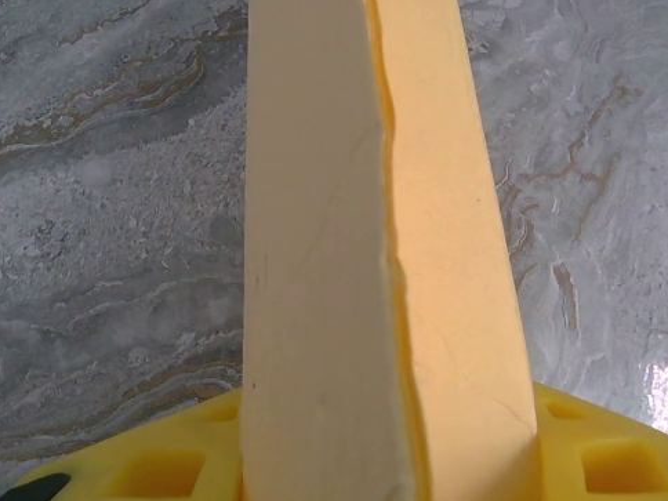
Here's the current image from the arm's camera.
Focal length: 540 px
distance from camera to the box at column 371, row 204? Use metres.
0.069
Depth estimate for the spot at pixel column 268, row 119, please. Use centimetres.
8.7
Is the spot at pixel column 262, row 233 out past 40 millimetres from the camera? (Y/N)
Y
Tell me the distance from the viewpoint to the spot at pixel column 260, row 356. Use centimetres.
7.2
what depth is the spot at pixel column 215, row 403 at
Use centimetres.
8.2
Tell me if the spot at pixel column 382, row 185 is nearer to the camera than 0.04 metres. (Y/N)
N
